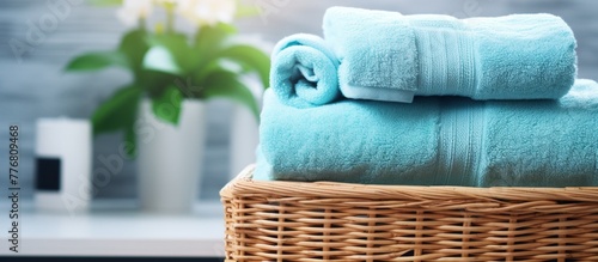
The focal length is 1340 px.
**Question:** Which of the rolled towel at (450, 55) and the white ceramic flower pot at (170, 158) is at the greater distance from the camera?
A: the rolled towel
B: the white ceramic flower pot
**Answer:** B

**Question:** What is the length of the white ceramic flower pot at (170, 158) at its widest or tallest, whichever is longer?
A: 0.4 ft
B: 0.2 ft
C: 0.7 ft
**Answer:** C

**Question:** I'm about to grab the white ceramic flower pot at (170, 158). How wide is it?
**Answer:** 0.4 ft

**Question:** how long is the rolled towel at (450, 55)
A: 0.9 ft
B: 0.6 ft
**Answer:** A

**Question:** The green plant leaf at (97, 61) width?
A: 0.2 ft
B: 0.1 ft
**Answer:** B

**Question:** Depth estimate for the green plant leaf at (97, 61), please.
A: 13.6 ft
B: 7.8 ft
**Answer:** B

